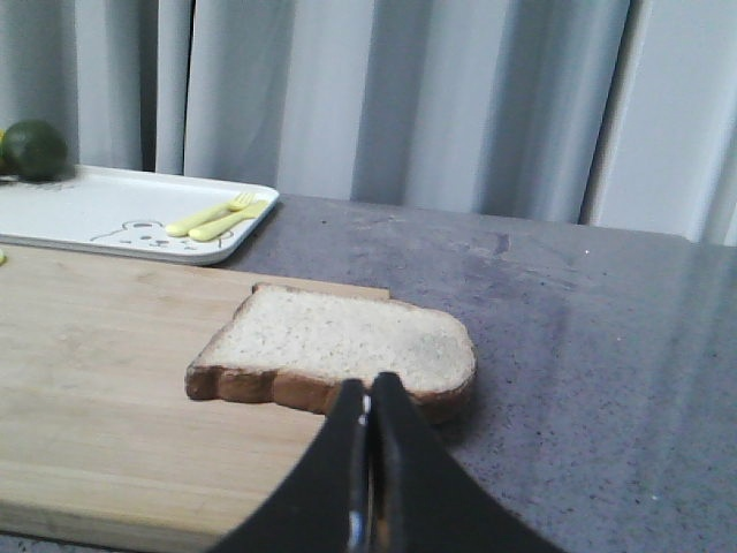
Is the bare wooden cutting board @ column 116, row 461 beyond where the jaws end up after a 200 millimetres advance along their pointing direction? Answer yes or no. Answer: No
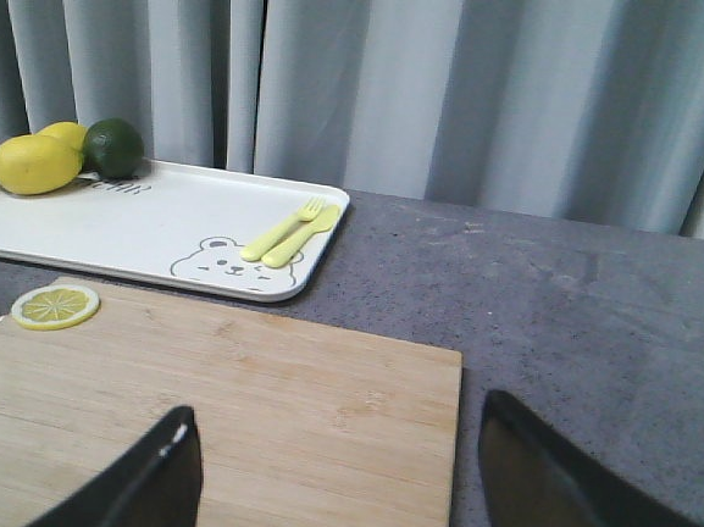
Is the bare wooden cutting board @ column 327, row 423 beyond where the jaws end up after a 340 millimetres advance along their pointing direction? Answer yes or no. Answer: No
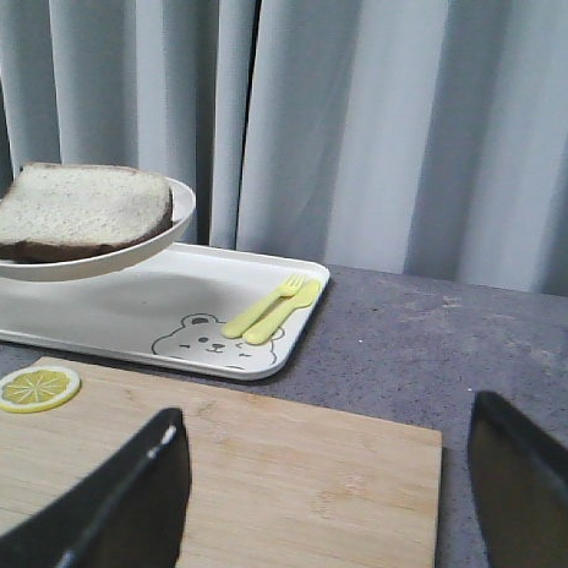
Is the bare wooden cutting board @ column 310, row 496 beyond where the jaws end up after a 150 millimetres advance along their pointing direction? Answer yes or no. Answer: Yes
